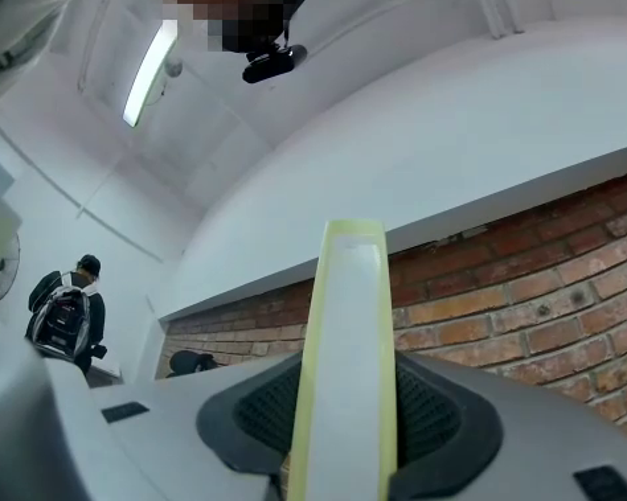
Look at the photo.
**Question:** In the actual world, the spot at [351, 86] is how far from the folder at [344, 384] in mm? Just the number.
**Answer:** 1990

**Question:** In the actual world, the spot at [345, 105] is how far from the spot at [319, 81] in mm? Just the number.
**Answer:** 396

**Question:** In the actual world, the spot at [462, 279] is how far from the spot at [332, 179] in mm? Just the number.
**Answer:** 588

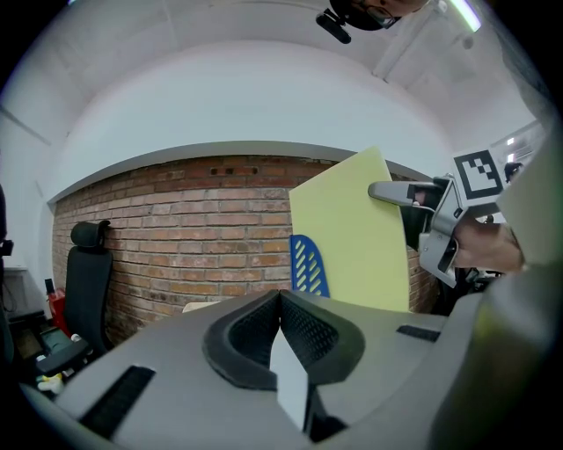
**Question:** In the actual world, the folder at [347, 236] is how far from the spot at [261, 279] in mm? Just the number.
**Answer:** 407

**Question:** In the actual world, the spot at [171, 228] is how far from the spot at [268, 318] in mm? Just the number.
**Answer:** 621

**Question:** In the actual world, the spot at [236, 272] is how far from the spot at [361, 230] in mm? Just the number.
**Answer:** 472

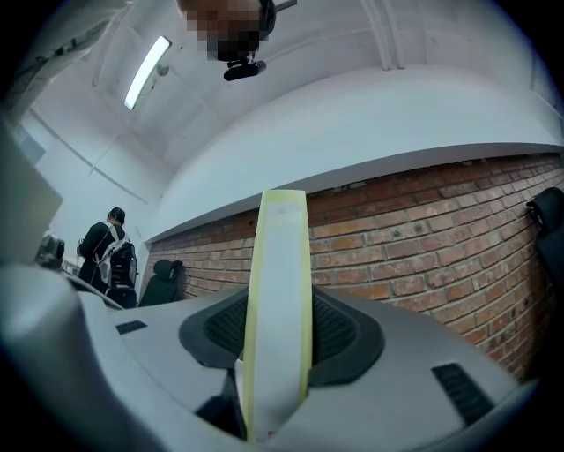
**Question:** In the actual world, the spot at [319, 237] is how far from the folder at [279, 299] in mm? Just the number.
**Answer:** 443

**Question:** In the actual world, the spot at [400, 281] is how far from the spot at [268, 271] in mm? Just the number.
**Answer:** 448

**Question:** In the actual world, the spot at [225, 150] is how far from the spot at [268, 147] in mm? Just the number.
**Answer:** 635

